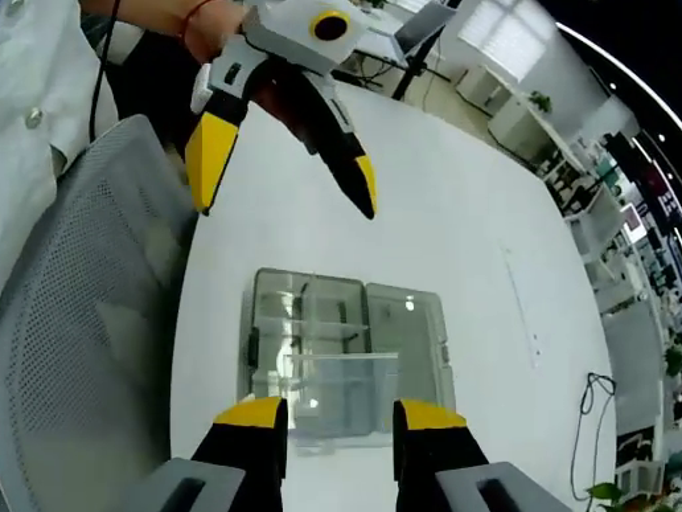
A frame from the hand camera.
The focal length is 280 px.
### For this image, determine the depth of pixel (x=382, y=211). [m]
0.437 meters

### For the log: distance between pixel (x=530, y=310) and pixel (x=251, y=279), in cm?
52.2 centimeters

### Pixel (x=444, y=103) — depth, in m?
3.104 meters

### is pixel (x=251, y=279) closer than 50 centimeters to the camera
yes

